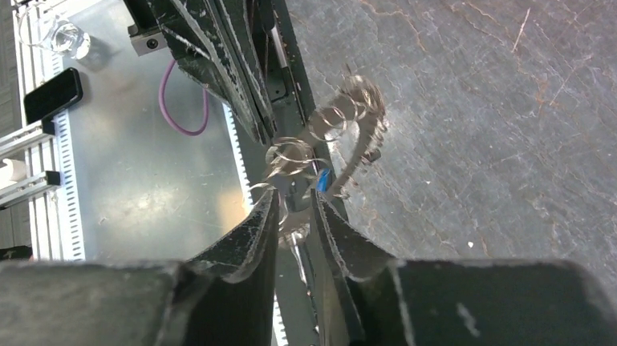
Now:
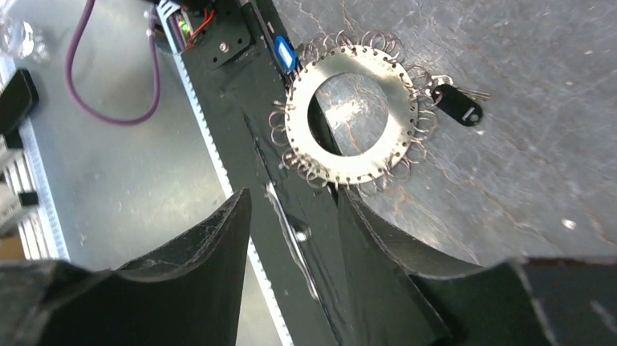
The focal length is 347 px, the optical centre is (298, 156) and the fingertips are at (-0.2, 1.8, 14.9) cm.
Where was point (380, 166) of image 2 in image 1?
[363, 194]
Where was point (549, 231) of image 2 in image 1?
[459, 247]
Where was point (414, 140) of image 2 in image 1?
[388, 181]
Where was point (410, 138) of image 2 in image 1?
[385, 180]
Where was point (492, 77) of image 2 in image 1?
[439, 150]
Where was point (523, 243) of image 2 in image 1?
[444, 254]
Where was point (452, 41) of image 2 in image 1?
[418, 123]
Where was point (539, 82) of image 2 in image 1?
[464, 158]
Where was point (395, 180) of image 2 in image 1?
[372, 204]
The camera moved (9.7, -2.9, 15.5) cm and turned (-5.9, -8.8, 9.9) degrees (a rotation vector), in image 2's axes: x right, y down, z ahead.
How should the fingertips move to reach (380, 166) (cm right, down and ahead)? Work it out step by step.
Match in image 1: (363, 194)
Lens distortion: small
With the camera's turn undone = (363, 194) rotated by (5.9, 8.8, -9.9) degrees = (422, 142)
Parallax in x = 422 − 380 = 42 px
Pixels from centre = 422 − 298 = 124 px
Depth = (focal length × move right − pixels from centre × move ahead) ÷ parallax = (347 × 9.7 − 124 × 15.5) ÷ 42 = (3365.9 − 1922) ÷ 42 = 1443.9 ÷ 42 = 34.4 cm
Right of the camera = (x − centre x) × depth ÷ focal length = (380 − 298) × 34.4 ÷ 347 = 8.1 cm
Down from the camera = (y − centre y) × depth ÷ focal length = (166 − 156) × 34.4 ÷ 347 = 1.0 cm
From the fingertips = (right, down, depth) − fingertips = (8.1, 1.0, 34.4) − (-0.2, 1.8, 14.9) = (8.3, -0.8, 19.5) cm
Between the fingers? no
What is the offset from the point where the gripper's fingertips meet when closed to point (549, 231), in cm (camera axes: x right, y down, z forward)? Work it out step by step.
Match in image 1: (459, 247)
Lens distortion: small
With the camera's turn undone = (459, 247) rotated by (5.9, 8.8, -9.9) degrees = (537, 181)
Parallax in y = 181 − 231 = -50 px
Pixels from centre = 181 − 156 = 25 px
Depth = (focal length × move down − pixels from centre × move ahead) ÷ parallax = (347 × (-2.9) − 25 × 15.5) ÷ (-50) = (-1006.3 − 387.5) ÷ (-50) = -1393.8 ÷ (-50) = 27.9 cm
Right of the camera ≈ 20.4 cm
Down from the camera ≈ 6.1 cm
From the fingertips = (right, down, depth) − fingertips = (20.4, 6.1, 27.9) − (-0.2, 1.8, 14.9) = (20.6, 4.3, 13.0) cm
Between the fingers? no
